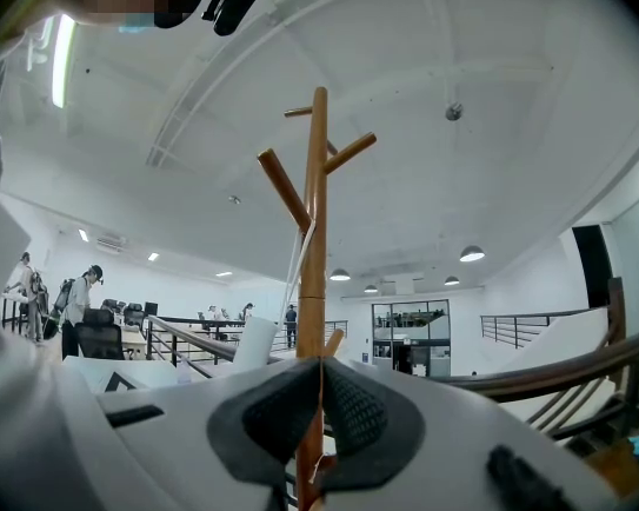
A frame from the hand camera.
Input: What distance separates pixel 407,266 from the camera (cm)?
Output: It's 582.6 centimeters away.
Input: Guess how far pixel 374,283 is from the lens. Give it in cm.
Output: Its depth is about 648.6 centimeters.
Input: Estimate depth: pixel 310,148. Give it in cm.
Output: About 27.6 centimeters from the camera.
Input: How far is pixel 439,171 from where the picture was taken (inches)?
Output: Close to 103.9 inches.
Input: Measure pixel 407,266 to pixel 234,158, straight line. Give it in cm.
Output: The distance is about 584.9 centimeters.
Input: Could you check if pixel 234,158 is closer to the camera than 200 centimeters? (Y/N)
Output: N
